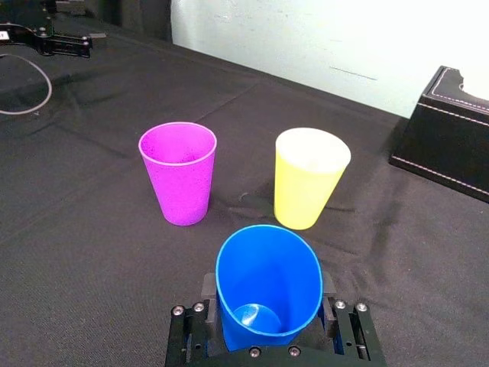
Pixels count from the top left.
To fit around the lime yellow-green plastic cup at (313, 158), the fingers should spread 5.4 centimeters.
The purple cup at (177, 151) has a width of 5.5 centimeters.
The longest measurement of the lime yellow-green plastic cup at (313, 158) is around 9.3 centimeters.
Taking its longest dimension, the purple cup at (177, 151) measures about 9.1 centimeters.
